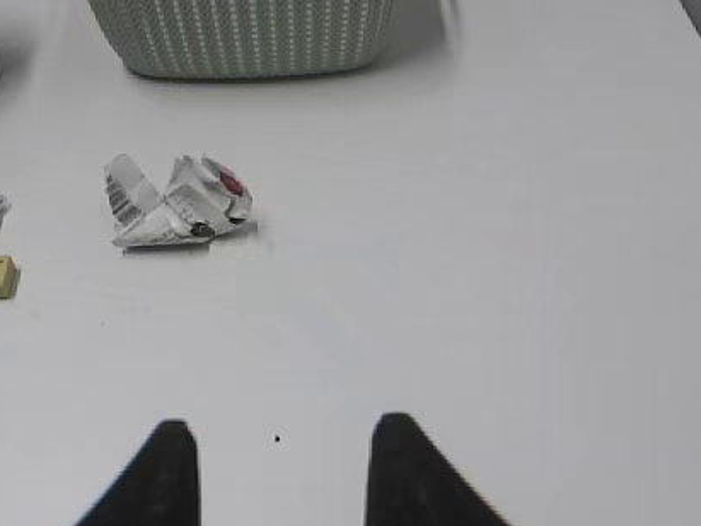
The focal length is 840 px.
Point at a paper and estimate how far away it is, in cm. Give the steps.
Pixel: (205, 204)
Opposite edges: (179, 159), (179, 245)
Apparent span = 245 - 159 = 86 px
True span ≈ 4.7 cm
Depth = focal length * true span / apparent span = 840 * 4.7 / 86 = 45.9 cm
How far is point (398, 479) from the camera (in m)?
0.099
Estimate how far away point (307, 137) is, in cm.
48.5
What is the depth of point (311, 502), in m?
0.349
